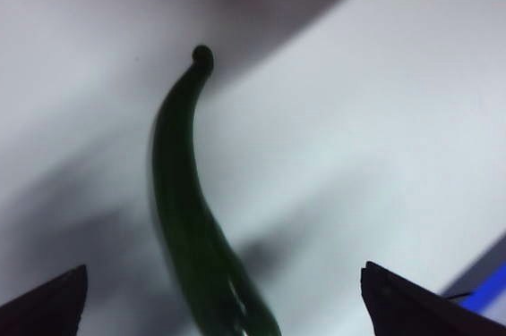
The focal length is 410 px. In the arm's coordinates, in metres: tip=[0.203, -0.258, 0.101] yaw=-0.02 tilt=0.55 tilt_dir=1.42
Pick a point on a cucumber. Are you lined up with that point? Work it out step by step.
Cucumber: at (202, 239)
Where the gripper would land: (219, 276)
Error right in the image ≈ -0.007 m
Error up in the image ≈ 0.016 m
Image right, in the arm's axes = (cos(yaw), sin(yaw)) = (cos(-0.02), sin(-0.02)) = (1.000, -0.020)
Image up, in the arm's axes = (-sin(yaw), cos(yaw)) = (0.020, 1.000)
Move = error right × image right + error up × image up = -0.007 × (1.000, -0.020) + 0.016 × (0.020, 1.000) = (-0.007, 0.016) m
Goal = tip + move = (0.203, -0.258) + (-0.007, 0.016) = (0.196, -0.242) m
Distance to move = √((-0.007)² + 0.016²) = 0.017 m
Lined up (within 0.02 m)? 0.017 < 0.02, so yes
